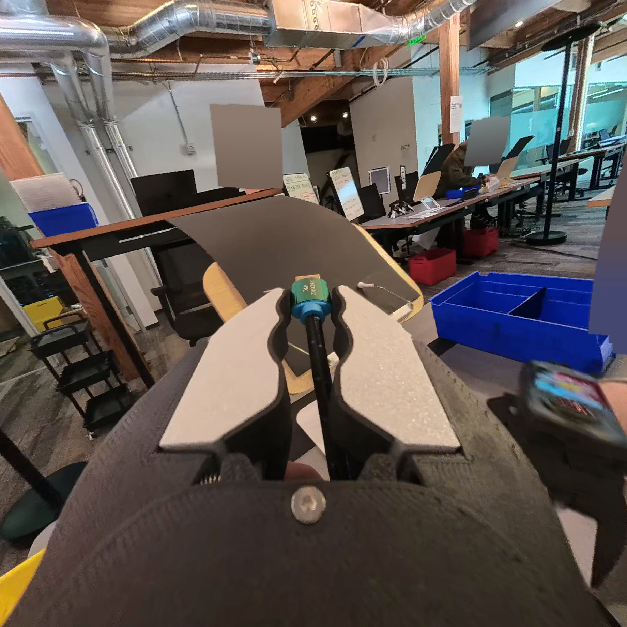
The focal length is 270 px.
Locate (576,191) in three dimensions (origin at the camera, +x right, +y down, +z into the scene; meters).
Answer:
(4.703, -2.182, 4.947)

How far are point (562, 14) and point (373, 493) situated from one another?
8.171 m

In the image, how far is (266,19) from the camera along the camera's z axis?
8.699 feet

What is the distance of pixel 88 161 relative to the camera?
3303 millimetres

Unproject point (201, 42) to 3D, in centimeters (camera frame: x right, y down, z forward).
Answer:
(-128.1, -312.5, 314.9)

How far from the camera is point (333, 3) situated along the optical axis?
2.901 meters

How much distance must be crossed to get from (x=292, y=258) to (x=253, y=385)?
16.05 inches

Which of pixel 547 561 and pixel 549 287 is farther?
pixel 549 287

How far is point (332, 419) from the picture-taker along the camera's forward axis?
0.079m

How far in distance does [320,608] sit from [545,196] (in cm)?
607.9

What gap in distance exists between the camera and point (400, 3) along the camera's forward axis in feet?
12.370

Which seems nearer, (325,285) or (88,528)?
(88,528)

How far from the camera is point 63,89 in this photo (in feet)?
8.141

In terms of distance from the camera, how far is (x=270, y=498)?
4.9 cm

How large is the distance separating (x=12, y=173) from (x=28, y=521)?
202.0 cm

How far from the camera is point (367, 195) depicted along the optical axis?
330.7 centimetres

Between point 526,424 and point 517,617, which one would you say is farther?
point 526,424

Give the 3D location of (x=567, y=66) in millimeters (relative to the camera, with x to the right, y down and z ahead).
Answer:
(2415, -2339, 2629)

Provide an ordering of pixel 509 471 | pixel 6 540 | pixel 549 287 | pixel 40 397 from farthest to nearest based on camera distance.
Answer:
pixel 40 397 > pixel 6 540 > pixel 549 287 > pixel 509 471

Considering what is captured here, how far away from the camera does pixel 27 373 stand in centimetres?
305.7

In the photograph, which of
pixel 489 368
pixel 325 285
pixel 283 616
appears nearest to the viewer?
pixel 283 616

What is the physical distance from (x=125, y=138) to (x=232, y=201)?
10.650 feet

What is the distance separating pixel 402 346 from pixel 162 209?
175.3 cm
